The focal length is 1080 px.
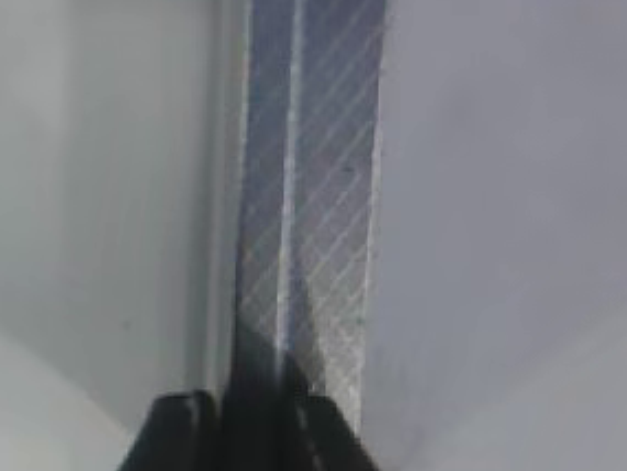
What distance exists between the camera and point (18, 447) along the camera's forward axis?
134mm

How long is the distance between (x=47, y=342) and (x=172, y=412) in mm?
28

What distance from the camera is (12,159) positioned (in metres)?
0.124

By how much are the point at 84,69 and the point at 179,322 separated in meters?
0.034

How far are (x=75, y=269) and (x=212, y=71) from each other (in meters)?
0.029

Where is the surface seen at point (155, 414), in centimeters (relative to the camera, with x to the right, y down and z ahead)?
(-1.6, 1.8, 11.1)

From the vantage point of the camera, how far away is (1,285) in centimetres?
12.8

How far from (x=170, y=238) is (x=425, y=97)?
0.036 meters

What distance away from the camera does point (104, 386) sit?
0.445 feet

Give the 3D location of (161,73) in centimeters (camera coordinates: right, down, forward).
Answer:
(-1.8, -1.9, 12.6)

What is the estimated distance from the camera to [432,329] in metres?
0.140

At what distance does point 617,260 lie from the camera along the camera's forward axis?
14.5 centimetres

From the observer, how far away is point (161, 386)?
138 mm

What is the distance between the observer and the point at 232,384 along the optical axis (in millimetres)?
121

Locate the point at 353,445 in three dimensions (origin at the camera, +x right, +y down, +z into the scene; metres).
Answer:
(0.004, 0.020, 0.105)

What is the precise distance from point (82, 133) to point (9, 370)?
0.101 ft

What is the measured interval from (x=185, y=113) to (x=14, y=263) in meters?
0.027

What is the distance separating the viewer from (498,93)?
135 millimetres
